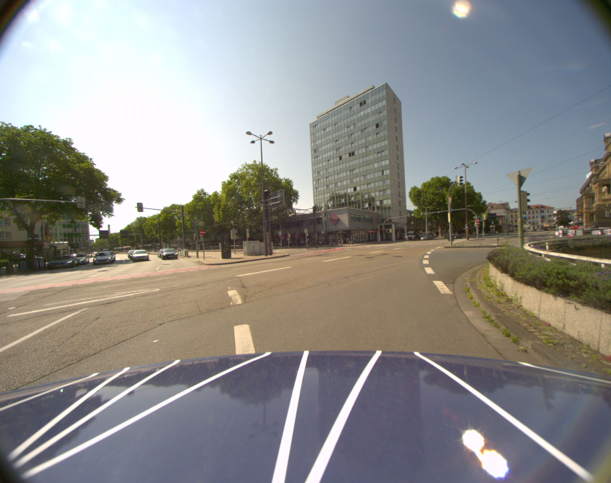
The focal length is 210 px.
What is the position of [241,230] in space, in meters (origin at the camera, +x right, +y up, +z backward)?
(-19.46, 3.90, -64.26)

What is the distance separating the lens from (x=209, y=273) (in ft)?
41.5

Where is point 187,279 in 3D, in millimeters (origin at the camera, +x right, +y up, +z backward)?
(-5906, -1765, -10672)

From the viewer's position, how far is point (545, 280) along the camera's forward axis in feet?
10.0

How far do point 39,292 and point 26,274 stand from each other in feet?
54.1

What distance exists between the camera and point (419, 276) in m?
8.39

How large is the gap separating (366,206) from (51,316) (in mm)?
65661

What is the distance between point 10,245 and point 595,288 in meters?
80.1

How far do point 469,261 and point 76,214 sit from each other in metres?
47.0

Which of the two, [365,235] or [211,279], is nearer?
[211,279]

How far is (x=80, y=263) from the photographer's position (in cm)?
2771

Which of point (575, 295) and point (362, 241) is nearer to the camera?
point (575, 295)

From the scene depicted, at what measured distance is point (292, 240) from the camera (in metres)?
64.1

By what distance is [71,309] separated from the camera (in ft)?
20.2

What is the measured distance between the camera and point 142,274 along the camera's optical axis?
14.0 metres

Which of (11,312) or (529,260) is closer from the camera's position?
(529,260)

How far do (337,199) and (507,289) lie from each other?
69219mm

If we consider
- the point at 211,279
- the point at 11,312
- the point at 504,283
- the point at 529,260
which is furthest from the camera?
the point at 211,279

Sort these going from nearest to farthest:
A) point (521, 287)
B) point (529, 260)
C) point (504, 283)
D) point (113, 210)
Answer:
1. point (521, 287)
2. point (504, 283)
3. point (529, 260)
4. point (113, 210)

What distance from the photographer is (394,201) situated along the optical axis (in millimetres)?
60276

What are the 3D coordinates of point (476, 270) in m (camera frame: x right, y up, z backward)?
(7.18, -1.14, -9.10)

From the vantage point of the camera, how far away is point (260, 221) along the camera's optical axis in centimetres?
5237

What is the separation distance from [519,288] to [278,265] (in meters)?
12.0
